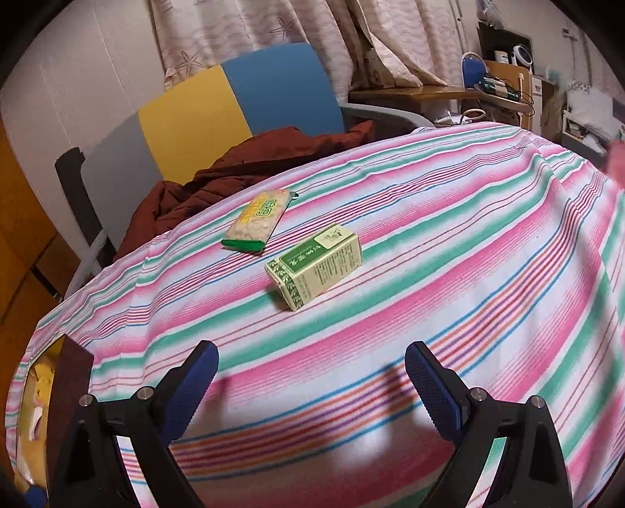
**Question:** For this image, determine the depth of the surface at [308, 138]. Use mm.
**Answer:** 496 mm

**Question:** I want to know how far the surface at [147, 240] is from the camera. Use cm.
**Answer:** 45.9 cm

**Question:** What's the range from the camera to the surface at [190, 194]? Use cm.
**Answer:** 49.9 cm

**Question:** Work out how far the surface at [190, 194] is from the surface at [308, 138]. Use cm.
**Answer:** 30.6 cm

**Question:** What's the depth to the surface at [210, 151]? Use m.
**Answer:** 0.750 m

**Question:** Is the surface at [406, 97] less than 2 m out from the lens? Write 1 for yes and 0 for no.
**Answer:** 1

